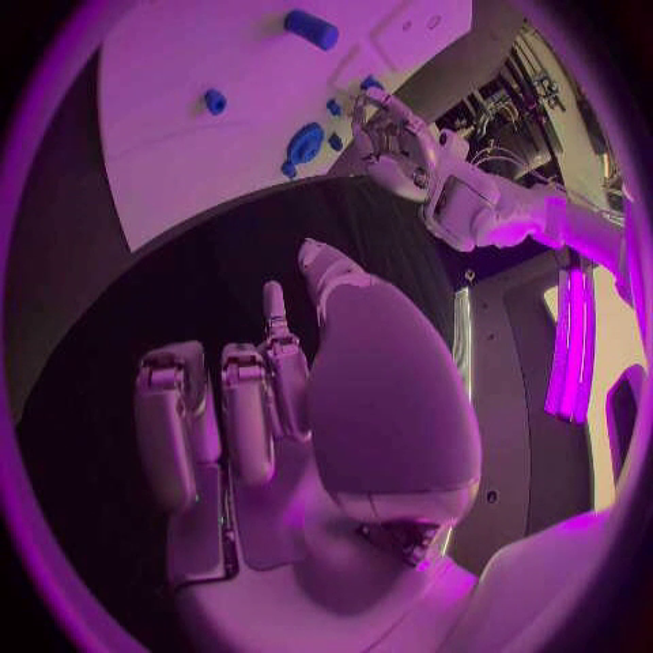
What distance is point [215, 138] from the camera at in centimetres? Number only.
11.8
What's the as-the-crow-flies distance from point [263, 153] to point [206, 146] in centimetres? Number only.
8.7
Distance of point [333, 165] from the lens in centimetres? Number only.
35.7
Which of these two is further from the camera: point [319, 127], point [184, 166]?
point [319, 127]
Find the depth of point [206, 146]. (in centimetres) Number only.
11.8
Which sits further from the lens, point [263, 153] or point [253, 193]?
point [253, 193]
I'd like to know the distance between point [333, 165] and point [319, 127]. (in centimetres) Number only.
18.1
